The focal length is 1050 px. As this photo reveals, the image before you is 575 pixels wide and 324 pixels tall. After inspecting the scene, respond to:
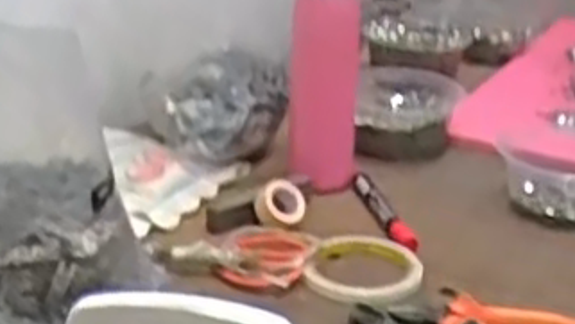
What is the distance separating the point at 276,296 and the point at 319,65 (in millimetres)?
257

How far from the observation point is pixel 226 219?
89.4cm

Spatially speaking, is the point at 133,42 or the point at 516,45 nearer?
the point at 133,42

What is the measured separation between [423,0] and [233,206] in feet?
2.691

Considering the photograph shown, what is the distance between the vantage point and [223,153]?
0.984 m

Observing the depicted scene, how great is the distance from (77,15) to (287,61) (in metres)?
0.228

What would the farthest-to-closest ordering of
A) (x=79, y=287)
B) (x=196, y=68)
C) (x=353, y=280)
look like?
(x=196, y=68), (x=353, y=280), (x=79, y=287)

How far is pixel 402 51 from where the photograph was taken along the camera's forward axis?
128.0 centimetres

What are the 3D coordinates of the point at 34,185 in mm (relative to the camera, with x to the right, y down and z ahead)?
(-162, 15, 684)

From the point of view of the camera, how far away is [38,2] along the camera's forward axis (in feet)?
3.583

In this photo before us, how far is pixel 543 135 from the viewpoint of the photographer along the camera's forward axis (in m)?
1.086

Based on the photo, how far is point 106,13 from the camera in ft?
3.471

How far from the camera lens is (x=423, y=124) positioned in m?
1.055

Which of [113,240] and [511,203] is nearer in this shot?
[113,240]

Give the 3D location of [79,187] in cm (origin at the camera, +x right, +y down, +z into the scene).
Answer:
(-13.3, 1.6, 68.1)

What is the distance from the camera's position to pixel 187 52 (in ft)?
3.389

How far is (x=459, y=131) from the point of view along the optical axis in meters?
1.075

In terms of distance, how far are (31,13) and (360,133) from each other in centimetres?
36.2

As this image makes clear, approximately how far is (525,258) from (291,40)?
309 mm

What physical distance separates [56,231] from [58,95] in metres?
0.099

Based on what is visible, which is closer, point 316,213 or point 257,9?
point 316,213

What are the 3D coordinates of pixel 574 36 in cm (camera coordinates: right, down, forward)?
(37.9, -16.6, 137.6)

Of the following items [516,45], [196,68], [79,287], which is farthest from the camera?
[516,45]
